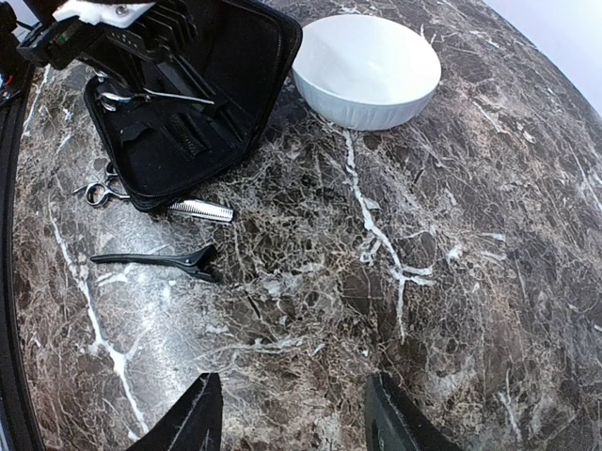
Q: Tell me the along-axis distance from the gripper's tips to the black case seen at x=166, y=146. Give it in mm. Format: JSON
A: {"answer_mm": 205}
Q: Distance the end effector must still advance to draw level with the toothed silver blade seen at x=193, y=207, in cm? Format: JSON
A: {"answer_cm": 16.6}
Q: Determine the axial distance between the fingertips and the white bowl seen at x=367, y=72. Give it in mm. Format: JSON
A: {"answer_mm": 179}
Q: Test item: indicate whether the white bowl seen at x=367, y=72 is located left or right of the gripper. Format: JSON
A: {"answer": "right"}
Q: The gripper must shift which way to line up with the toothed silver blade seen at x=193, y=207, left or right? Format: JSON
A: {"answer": "left"}
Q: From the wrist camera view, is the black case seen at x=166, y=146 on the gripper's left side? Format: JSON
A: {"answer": true}
